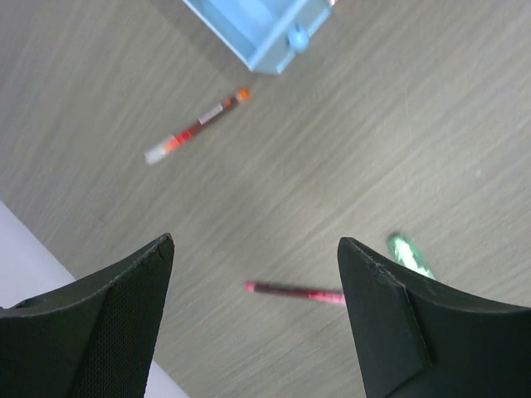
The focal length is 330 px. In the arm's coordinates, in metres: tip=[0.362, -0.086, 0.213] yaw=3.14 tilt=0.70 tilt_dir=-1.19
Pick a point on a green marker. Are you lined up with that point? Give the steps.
Green marker: pixel (404, 253)
Where the gripper would land if lowered vertically: (318, 175)
Offset right in the picture ≈ 0.088 m
Offset up in the picture ≈ -0.072 m
Picture right, in the arm's axes = (cos(yaw), sin(yaw)) = (cos(3.14), sin(3.14)) = (-1.000, 0.002)
Picture up, in the arm's axes = (-sin(yaw), cos(yaw)) = (-0.002, -1.000)
Move = offset right × picture right + offset up × picture up = 0.088 × (-1.000, 0.002) + (-0.072) × (-0.002, -1.000) = (-0.088, 0.072) m
New position = tip + move = (0.362, -0.086) + (-0.088, 0.072) = (0.274, -0.014) m
Length of the move = √((-0.088)² + 0.072²) = 0.114 m
Lined up (within 0.02 m)? 0.114 ≥ 0.02, so no
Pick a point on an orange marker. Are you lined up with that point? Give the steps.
Orange marker: pixel (172, 143)
Where the gripper would land if lowered vertically: (318, 175)
Offset right in the picture ≈ -0.160 m
Offset up in the picture ≈ 0.030 m
Picture right, in the arm's axes = (cos(yaw), sin(yaw)) = (cos(3.14), sin(3.14)) = (-1.000, 0.002)
Picture up, in the arm's axes = (-sin(yaw), cos(yaw)) = (-0.002, -1.000)
Move = offset right × picture right + offset up × picture up = -0.160 × (-1.000, 0.002) + 0.030 × (-0.002, -1.000) = (0.160, -0.030) m
New position = tip + move = (0.362, -0.086) + (0.160, -0.030) = (0.522, -0.116) m
Length of the move = √(0.160² + (-0.030)²) = 0.163 m
Lined up (within 0.02 m)? 0.163 ≥ 0.02, so no
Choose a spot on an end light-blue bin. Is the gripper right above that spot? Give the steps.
End light-blue bin: pixel (260, 25)
Where the gripper would land if lowered vertically: (318, 175)
Offset right in the picture ≈ -0.058 m
Offset up in the picture ≈ 0.142 m
Picture right, in the arm's axes = (cos(yaw), sin(yaw)) = (cos(3.14), sin(3.14)) = (-1.000, 0.002)
Picture up, in the arm's axes = (-sin(yaw), cos(yaw)) = (-0.002, -1.000)
Move = offset right × picture right + offset up × picture up = -0.058 × (-1.000, 0.002) + 0.142 × (-0.002, -1.000) = (0.058, -0.142) m
New position = tip + move = (0.362, -0.086) + (0.058, -0.142) = (0.420, -0.228) m
Length of the move = √(0.058² + (-0.142)²) = 0.153 m
Lined up (within 0.02 m)? 0.153 ≥ 0.02, so no
